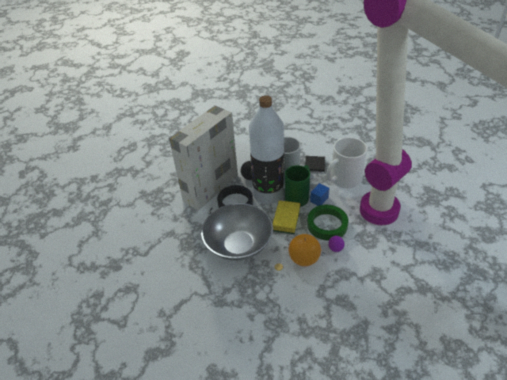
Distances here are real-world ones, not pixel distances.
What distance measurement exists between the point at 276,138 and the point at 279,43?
95.5cm

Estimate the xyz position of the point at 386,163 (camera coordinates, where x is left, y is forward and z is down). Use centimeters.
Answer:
(-31.0, 106.9, -6.2)

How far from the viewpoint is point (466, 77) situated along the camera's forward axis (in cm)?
167.3

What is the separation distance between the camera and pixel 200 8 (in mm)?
2230

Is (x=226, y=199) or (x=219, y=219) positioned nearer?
(x=219, y=219)

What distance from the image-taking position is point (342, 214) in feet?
3.894

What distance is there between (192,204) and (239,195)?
0.448ft

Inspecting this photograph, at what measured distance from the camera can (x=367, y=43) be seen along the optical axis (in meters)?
1.898

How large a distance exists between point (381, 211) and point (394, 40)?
452mm

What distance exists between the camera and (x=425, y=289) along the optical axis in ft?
3.426

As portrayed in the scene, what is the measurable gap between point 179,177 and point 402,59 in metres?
0.621

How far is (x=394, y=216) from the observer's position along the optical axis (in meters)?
1.168

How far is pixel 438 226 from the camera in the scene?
117.5 centimetres

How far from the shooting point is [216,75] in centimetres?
176.6

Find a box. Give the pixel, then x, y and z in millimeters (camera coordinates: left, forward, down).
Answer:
[205, 156], at (123, 1176, -87)

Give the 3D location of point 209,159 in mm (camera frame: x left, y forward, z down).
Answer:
(115, 1196, -80)

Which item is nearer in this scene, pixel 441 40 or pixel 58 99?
pixel 441 40
